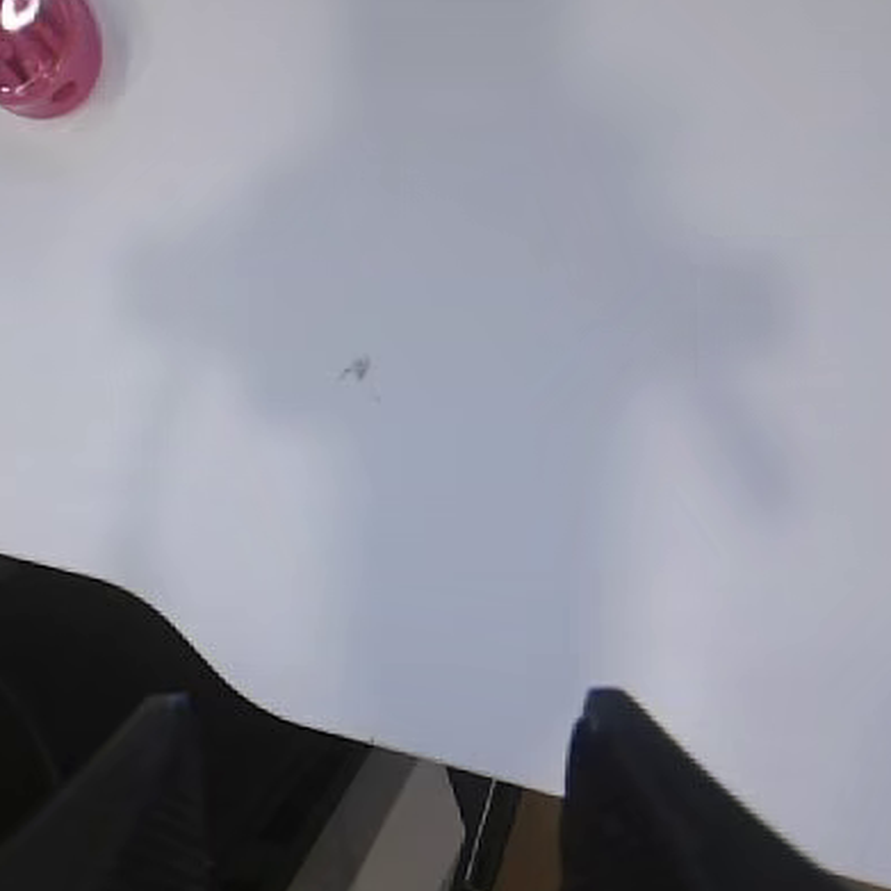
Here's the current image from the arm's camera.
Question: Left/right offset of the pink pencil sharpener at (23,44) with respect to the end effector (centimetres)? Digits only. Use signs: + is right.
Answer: -8.3

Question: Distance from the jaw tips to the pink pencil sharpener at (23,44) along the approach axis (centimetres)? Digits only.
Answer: 20.5

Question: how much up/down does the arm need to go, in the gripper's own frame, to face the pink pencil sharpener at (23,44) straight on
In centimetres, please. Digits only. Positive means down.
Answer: -5.8

